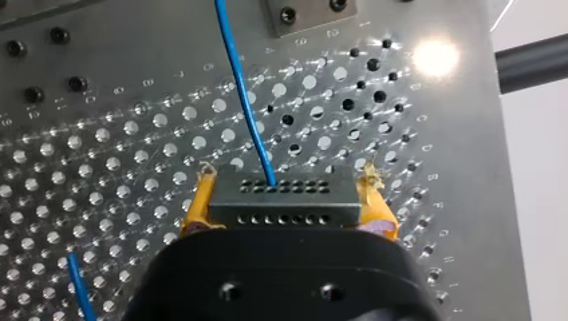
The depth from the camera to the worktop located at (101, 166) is 0.271 m.
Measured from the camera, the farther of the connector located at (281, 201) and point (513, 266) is point (513, 266).
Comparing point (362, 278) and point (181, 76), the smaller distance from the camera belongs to point (362, 278).
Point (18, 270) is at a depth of 0.291 m.
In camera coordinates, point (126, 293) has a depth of 0.291 m.
